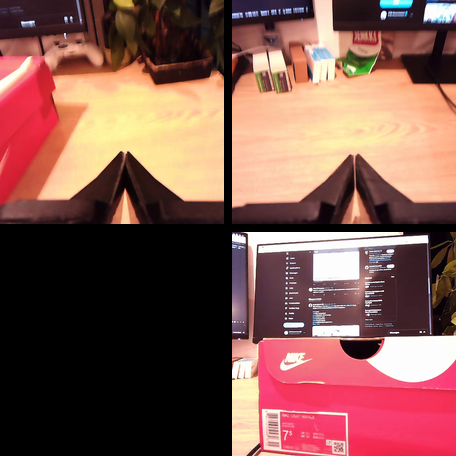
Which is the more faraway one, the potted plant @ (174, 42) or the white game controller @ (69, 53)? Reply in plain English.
Between the potted plant @ (174, 42) and the white game controller @ (69, 53), the object deeper in the scene is the white game controller.
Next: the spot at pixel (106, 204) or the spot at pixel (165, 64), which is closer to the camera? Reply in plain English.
The nearer to the camera, of the spot at pixel (106, 204) and the spot at pixel (165, 64), is the spot at pixel (106, 204).
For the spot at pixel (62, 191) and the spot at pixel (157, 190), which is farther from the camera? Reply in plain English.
Of the spot at pixel (62, 191) and the spot at pixel (157, 190), the more distant from the viewpoint is the spot at pixel (62, 191).
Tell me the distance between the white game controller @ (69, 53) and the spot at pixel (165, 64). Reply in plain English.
Straight-line distance, the white game controller @ (69, 53) to the spot at pixel (165, 64): 10.1 in.
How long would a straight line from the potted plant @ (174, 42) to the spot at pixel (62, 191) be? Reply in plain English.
The real-world distance between the potted plant @ (174, 42) and the spot at pixel (62, 191) is approximately 14.9 in.
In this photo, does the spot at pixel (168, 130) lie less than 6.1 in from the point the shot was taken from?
No
